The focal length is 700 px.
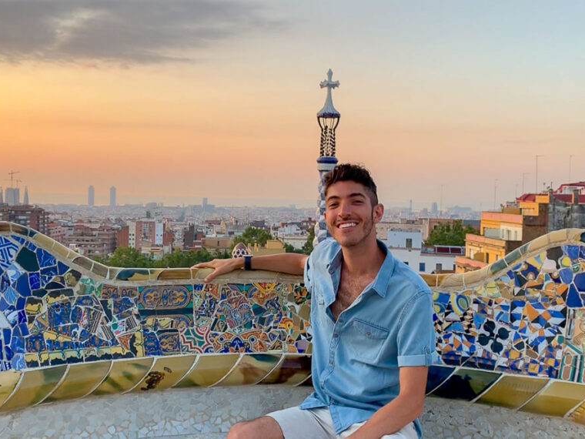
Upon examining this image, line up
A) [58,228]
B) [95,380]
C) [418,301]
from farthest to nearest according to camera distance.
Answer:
[58,228]
[95,380]
[418,301]

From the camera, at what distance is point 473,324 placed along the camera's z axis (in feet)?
11.9

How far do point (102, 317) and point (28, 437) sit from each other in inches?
25.6

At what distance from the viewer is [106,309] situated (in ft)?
11.7

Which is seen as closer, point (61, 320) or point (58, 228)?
point (61, 320)

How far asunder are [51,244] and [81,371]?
25.5 inches

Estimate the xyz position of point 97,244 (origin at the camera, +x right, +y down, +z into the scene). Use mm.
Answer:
(-19551, 2509, 70272)

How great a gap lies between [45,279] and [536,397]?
2.46 m

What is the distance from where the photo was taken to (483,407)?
3530mm

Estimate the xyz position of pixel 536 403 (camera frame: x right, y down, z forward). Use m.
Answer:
(1.17, 0.88, 3.40)

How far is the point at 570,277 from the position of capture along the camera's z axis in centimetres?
350

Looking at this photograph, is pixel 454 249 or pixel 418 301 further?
pixel 454 249

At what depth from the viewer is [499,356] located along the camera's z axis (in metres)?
3.56

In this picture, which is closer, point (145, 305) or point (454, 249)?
point (145, 305)

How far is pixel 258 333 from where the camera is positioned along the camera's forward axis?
3.76 metres

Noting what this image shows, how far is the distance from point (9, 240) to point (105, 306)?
22.5 inches

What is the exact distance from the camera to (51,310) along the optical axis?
3467mm

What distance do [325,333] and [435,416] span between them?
1.04 metres

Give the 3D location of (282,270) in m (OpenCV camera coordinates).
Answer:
(-0.05, 0.27, 3.65)

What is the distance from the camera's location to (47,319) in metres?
3.45

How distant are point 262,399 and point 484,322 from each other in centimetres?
122

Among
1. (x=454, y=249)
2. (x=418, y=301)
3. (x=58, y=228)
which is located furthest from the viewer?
(x=58, y=228)

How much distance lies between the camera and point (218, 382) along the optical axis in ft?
11.9
